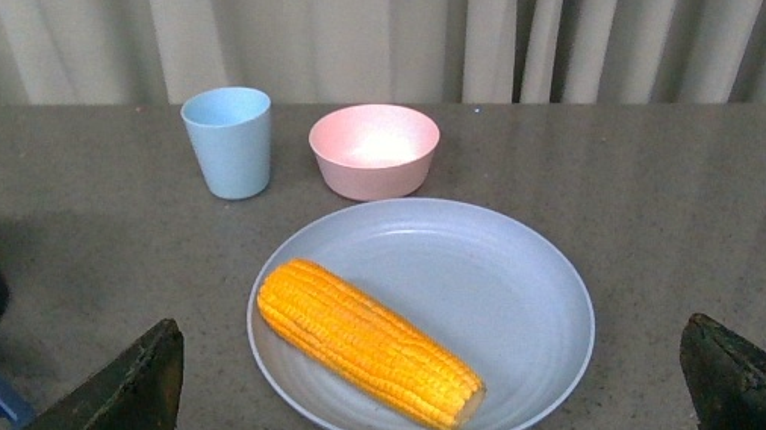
Q: Scanning the photo from top to bottom, do you reach the corn after the cup?
A: yes
Q: Once the photo is flipped top to bottom, which side of the frame holds the cup, left or right?
A: left
Q: Which way does the cup travel if it's shoved outward, away from the photo's middle, right or left?
A: left
